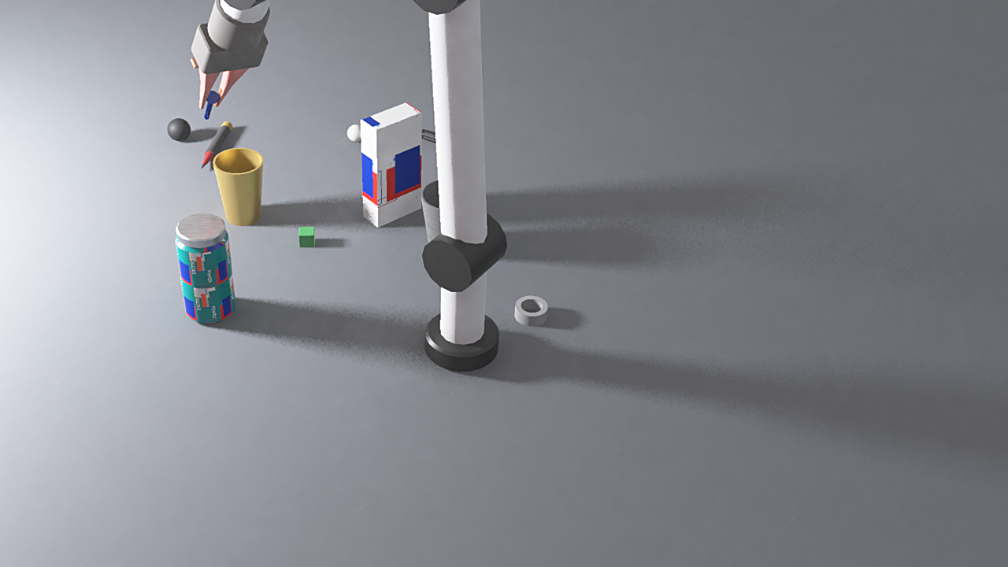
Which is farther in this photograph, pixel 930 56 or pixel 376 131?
pixel 930 56

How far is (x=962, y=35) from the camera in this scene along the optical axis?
2.67 m

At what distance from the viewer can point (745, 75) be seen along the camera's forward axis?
2486mm

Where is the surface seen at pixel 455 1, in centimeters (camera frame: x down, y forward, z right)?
(-31.8, 143.1, -5.5)

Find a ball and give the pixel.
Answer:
[179, 129]

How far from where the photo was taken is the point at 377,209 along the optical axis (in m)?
2.00

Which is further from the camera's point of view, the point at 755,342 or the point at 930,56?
the point at 930,56

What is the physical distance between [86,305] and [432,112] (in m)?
0.76

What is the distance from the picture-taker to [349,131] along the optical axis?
2.21 meters

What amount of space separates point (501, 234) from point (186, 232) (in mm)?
435

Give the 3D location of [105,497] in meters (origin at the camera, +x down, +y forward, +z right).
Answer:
(0.262, 1.552, -0.489)

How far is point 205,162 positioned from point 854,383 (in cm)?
110.9

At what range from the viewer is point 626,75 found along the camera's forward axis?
2461 millimetres

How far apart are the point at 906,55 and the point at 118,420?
174.2 centimetres

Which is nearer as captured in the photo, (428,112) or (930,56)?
(428,112)

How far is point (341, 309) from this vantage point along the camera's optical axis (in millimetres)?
1859

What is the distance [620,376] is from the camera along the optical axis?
177.1 centimetres

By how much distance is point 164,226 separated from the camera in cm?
200.1
